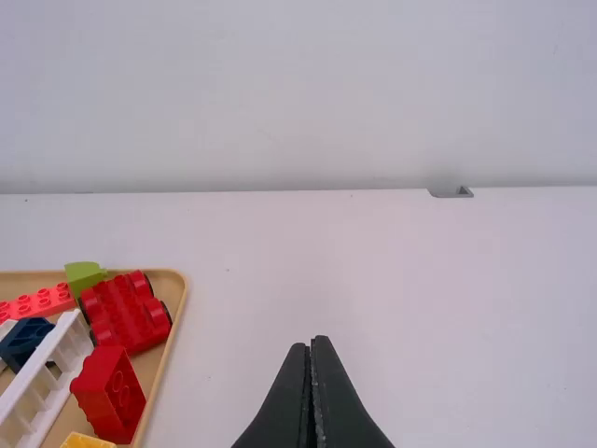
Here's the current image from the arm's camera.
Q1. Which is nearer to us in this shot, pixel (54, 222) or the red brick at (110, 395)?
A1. the red brick at (110, 395)

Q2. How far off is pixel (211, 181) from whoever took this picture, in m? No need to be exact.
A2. 0.58 m

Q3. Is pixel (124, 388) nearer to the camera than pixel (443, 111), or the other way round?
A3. pixel (124, 388)

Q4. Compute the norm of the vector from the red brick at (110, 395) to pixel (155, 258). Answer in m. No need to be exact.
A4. 0.22 m

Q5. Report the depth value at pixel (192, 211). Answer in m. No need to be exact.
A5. 0.51 m

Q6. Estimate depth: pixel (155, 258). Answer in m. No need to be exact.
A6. 0.42 m

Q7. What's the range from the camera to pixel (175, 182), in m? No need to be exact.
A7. 0.58 m

